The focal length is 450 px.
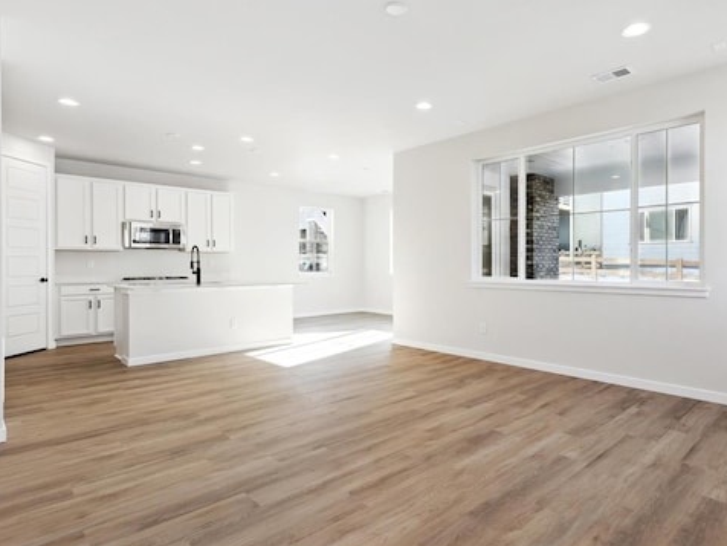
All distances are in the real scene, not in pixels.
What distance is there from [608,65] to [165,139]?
16.8ft

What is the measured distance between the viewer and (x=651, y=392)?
3.65 meters

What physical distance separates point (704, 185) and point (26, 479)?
4948 mm

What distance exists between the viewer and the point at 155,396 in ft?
13.3

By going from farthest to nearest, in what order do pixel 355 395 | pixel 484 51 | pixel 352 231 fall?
pixel 352 231, pixel 355 395, pixel 484 51

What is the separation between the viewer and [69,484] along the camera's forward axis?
8.19 ft

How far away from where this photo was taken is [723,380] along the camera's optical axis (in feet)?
10.8

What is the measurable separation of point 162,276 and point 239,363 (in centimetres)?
346

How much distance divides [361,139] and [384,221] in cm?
428

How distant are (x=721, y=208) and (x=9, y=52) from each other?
5.57 metres

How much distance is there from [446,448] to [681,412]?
6.36ft

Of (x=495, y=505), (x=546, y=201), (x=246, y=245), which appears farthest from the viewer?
(x=246, y=245)

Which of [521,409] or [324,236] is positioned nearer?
[521,409]

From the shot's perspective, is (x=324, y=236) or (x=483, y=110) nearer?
(x=483, y=110)

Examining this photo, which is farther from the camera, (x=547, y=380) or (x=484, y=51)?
(x=547, y=380)

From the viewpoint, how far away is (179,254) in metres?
8.14

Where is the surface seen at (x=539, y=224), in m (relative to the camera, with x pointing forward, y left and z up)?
(4.82, -1.97, 0.54)

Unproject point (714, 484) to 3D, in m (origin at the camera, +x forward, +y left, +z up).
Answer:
(2.12, -1.80, -1.09)

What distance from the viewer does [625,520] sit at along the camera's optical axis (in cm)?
187

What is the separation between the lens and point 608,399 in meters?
3.50

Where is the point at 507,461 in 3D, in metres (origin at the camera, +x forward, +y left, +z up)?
(2.50, -0.84, -1.08)

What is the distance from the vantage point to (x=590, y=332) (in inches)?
163

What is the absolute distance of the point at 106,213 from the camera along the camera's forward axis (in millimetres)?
7012
